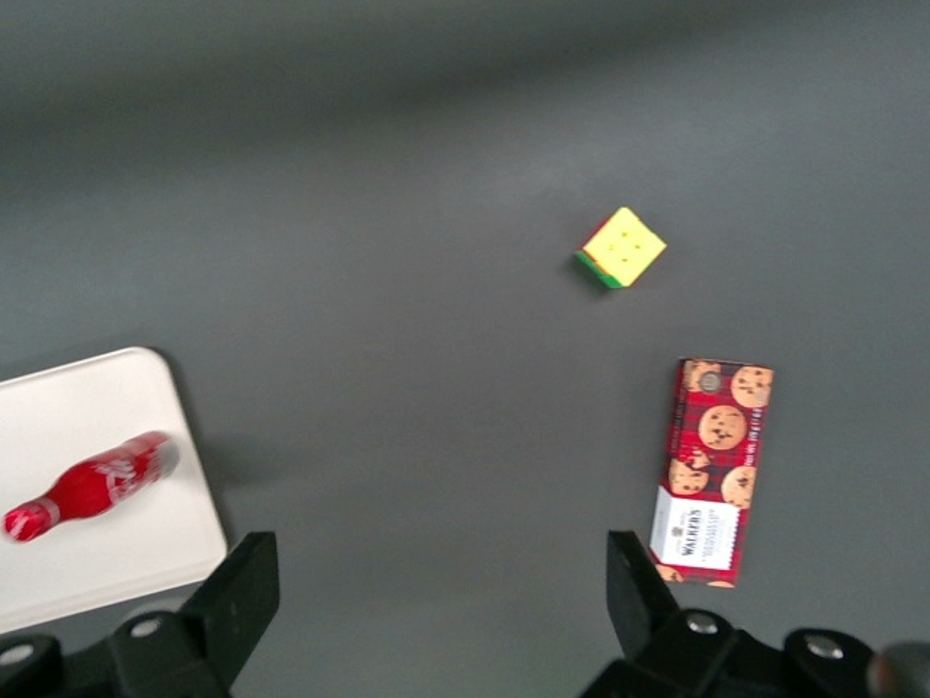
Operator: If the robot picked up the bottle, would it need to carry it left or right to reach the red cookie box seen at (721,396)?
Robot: Right.
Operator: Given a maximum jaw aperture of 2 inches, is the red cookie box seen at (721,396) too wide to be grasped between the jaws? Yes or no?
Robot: Yes.
